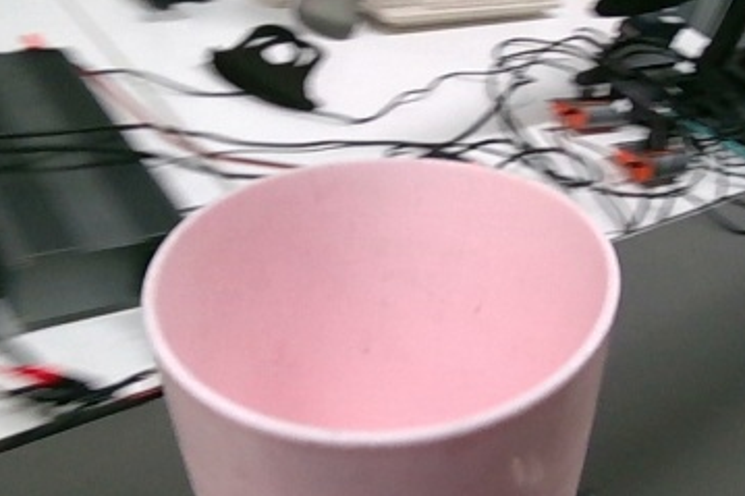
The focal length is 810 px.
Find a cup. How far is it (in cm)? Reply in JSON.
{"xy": [376, 333], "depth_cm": 15.4}
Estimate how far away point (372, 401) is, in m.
0.16
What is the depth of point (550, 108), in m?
1.03
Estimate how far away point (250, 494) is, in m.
0.10
